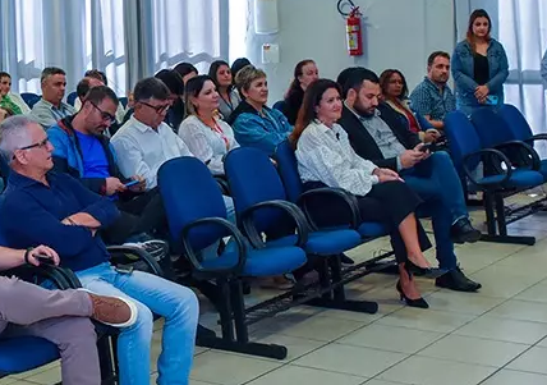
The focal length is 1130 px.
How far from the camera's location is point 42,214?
13.4 ft

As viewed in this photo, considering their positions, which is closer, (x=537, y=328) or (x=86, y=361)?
(x=86, y=361)

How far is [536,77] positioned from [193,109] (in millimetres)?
4084

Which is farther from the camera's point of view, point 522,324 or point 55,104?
point 55,104

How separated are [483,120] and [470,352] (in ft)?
9.98

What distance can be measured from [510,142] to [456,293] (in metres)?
1.81

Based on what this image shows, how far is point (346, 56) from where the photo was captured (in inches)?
404

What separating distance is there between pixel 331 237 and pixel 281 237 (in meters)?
0.26

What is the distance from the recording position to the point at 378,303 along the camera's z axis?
576cm

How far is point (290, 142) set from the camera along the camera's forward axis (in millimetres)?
5731

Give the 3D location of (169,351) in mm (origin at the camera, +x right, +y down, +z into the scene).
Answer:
(-370, 563, 4100)

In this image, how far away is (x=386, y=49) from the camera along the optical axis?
10.1 m

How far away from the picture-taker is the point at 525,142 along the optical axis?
781 cm

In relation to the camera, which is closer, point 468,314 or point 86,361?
point 86,361

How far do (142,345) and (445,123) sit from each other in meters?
3.67

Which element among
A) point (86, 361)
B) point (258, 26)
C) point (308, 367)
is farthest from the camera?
point (258, 26)

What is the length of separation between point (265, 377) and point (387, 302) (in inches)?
51.9

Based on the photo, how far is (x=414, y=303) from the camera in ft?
18.6

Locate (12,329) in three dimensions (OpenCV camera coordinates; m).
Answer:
(-0.84, 0.44, 3.73)

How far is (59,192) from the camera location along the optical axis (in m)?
4.31

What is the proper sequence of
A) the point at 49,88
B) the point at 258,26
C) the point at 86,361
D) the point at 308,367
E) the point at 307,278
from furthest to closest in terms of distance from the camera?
the point at 258,26 → the point at 49,88 → the point at 307,278 → the point at 308,367 → the point at 86,361

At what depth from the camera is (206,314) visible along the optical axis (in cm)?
569

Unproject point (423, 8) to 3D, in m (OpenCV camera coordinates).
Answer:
(1.32, -1.62, 9.87)
